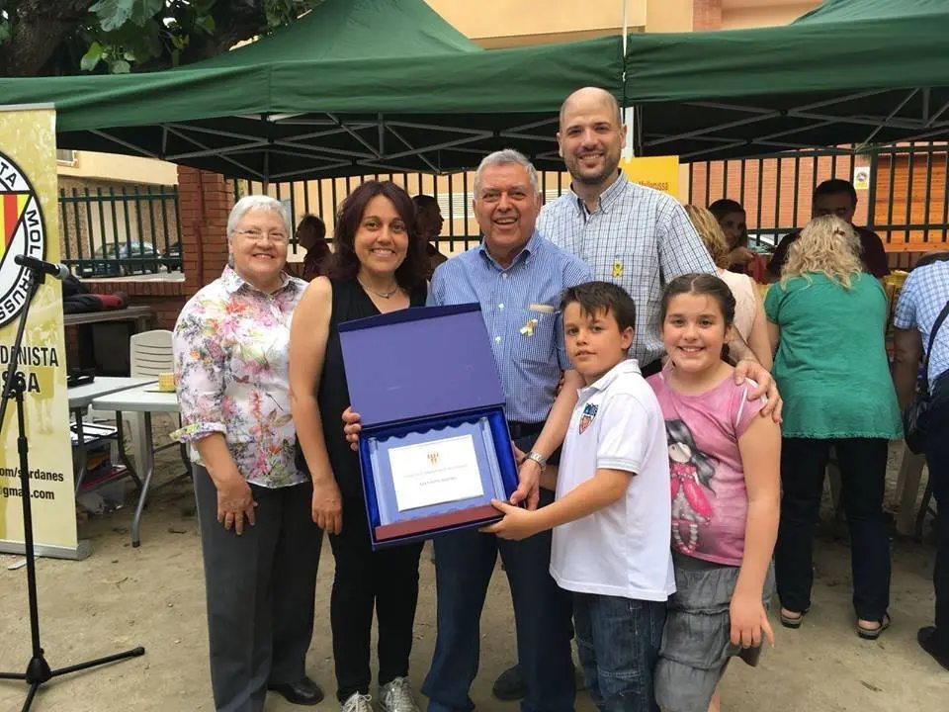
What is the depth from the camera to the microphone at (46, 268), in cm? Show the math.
Edges: (14, 259), (70, 274)
Real size across the view ≈ 21.6 cm
Size in the image = √((70 - 14)² + (274 - 259)²) = 58 px
Focal length ≈ 730 px
Distance from the camera = focal length × real size / size in the image = 730 × 21.6 / 58 = 271.9 cm
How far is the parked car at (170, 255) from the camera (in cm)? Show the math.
Edges: (173, 243), (173, 271)
Real size across the view ≈ 36.2 cm
Size in the image = 271 - 243 = 28 px
Distance from the camera = focal length × real size / size in the image = 730 × 36.2 / 28 = 943.8 cm
